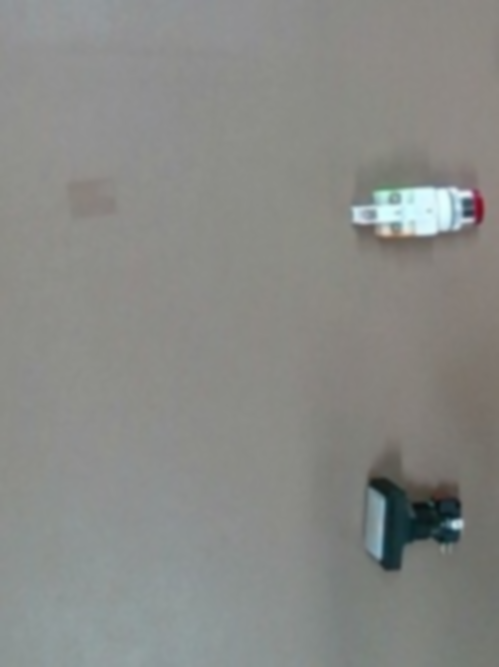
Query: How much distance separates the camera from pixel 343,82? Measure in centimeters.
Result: 56.3cm
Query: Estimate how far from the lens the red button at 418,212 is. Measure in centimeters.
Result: 54.2cm
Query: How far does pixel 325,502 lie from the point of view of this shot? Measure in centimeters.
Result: 59.9cm
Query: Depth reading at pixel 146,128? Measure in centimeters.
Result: 55.9cm
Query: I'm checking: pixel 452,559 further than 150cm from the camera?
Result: no
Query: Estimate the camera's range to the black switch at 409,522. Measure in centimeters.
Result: 57.4cm
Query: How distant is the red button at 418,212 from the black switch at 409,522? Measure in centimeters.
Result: 19.7cm
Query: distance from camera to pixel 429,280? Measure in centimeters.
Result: 58.4cm
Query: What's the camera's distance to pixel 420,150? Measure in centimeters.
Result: 57.2cm
